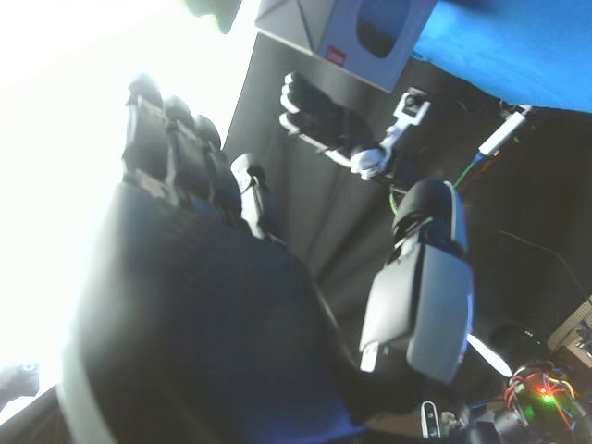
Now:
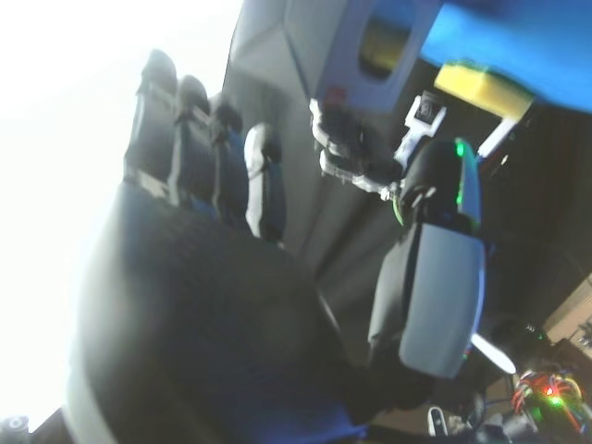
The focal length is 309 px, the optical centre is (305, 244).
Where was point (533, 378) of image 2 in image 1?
[525, 374]
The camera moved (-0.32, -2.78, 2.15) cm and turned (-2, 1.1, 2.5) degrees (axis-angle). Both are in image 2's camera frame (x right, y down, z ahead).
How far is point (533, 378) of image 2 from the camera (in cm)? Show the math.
In image 1: (525, 374)
Lens distortion: too large to triangulate
Depth by eye ≈ 42.7 cm
